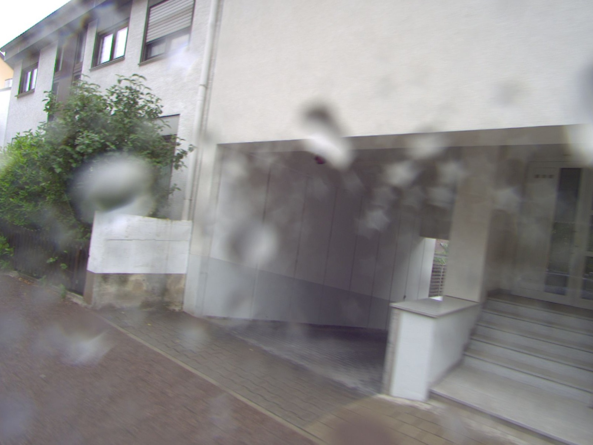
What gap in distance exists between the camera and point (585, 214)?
5.97 metres

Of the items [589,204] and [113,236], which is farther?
[589,204]

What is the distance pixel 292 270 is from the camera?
26.2ft

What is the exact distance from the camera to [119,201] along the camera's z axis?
562cm

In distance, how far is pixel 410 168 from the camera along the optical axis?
8330 mm

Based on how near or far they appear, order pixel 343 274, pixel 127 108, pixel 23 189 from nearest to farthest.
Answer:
pixel 127 108 → pixel 23 189 → pixel 343 274

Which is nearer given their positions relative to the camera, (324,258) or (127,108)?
(127,108)

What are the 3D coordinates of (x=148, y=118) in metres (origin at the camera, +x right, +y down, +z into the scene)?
(-2.65, -1.79, 6.65)

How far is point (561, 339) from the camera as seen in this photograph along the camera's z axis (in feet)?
15.3

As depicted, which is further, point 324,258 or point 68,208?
point 324,258

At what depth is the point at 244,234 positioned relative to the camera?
6835mm

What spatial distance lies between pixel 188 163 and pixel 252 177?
1143mm

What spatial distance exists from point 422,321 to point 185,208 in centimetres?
1042

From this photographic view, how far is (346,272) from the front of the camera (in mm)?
9805

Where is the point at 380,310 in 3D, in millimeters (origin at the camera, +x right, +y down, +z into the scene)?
(2721, 2741, 11689)

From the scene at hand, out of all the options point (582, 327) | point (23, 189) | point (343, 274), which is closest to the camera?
point (582, 327)

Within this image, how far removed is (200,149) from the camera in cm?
642

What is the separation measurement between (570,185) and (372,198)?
4821 mm

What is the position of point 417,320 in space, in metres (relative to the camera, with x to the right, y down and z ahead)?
(4.72, 3.67, 14.05)

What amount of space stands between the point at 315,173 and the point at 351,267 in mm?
3153

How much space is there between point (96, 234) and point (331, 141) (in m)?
3.49

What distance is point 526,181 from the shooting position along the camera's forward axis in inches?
254

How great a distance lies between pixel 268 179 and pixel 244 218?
0.93 meters
